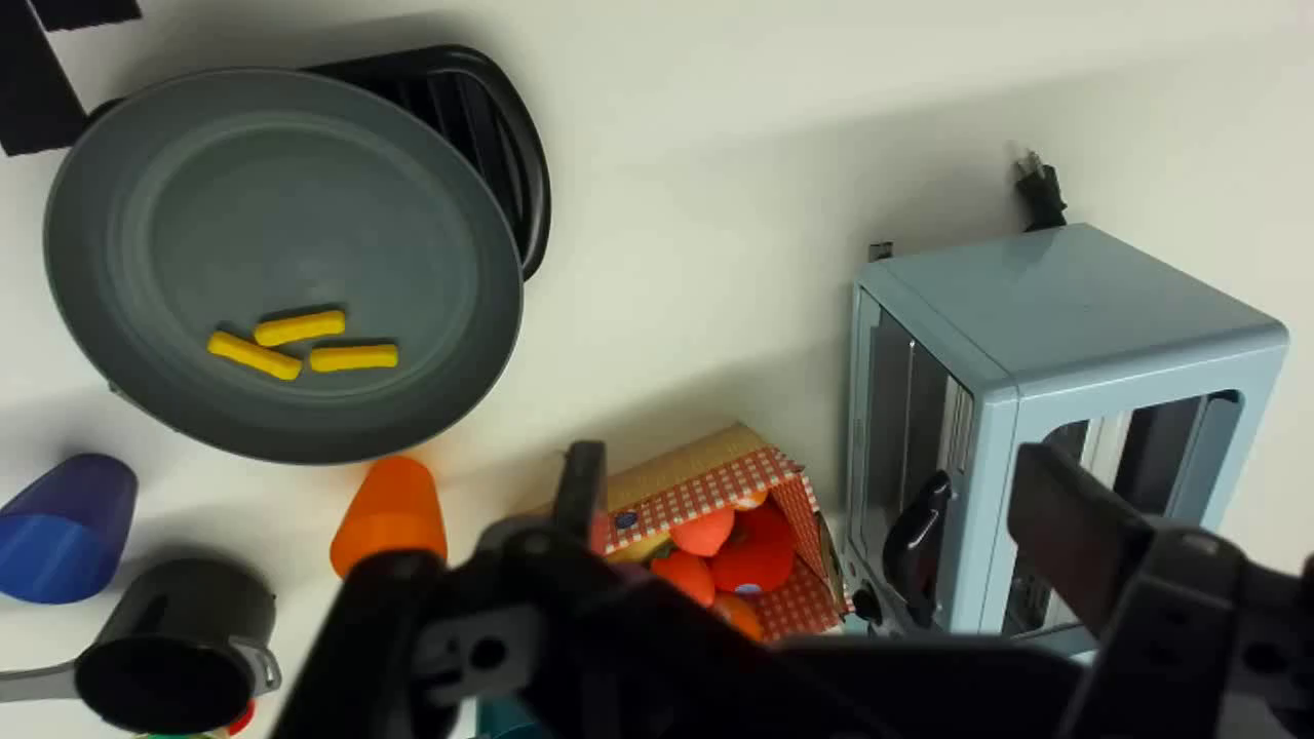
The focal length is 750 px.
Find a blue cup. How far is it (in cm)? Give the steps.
Location: (66, 519)
Edges: (68, 459), (68, 601)
Span in the image = 601 - 459 = 142 px
True span: about 9.4 cm
Depth = focal length * true span / span in the image = 750 * 9.4 / 142 = 49.6 cm
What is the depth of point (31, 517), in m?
0.46
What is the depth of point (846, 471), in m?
0.68
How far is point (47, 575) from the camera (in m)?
0.48
